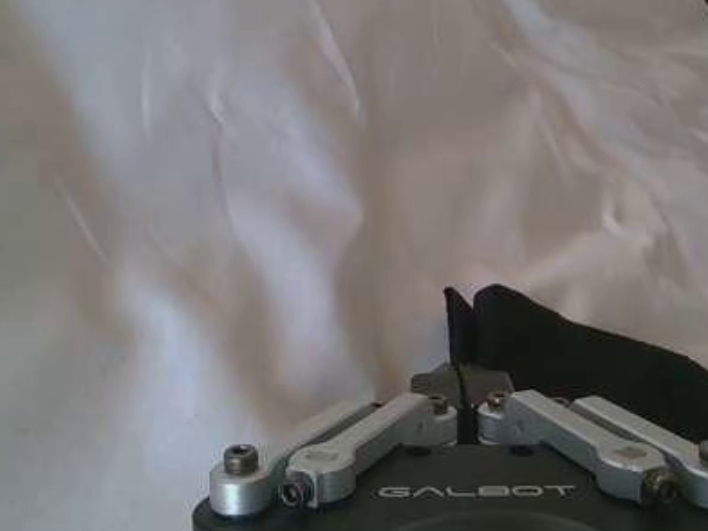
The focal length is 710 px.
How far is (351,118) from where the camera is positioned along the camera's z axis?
263 millimetres

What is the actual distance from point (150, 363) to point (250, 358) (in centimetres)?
2.8

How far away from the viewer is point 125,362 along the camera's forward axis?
176mm

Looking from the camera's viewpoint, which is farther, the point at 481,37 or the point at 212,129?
the point at 481,37

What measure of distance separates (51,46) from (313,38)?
9.9cm

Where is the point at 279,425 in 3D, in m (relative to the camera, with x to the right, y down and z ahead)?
(-0.019, 0.042, 0.193)

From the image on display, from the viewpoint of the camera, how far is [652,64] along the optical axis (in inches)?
30.04

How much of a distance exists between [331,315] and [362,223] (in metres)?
0.04

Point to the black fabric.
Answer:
[649, 409]

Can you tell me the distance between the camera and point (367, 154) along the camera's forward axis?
10.55 inches

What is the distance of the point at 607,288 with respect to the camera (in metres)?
0.34

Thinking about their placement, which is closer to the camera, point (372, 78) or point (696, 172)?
point (372, 78)

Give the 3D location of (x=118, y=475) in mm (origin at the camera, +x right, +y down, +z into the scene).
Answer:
(-51, 46, 163)

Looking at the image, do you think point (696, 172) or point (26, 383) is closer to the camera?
point (26, 383)

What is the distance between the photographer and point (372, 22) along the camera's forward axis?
0.30 meters

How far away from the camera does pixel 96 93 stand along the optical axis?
0.20 meters

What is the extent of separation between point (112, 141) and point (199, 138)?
1.08 inches

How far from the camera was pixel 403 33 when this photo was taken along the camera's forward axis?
12.55 inches
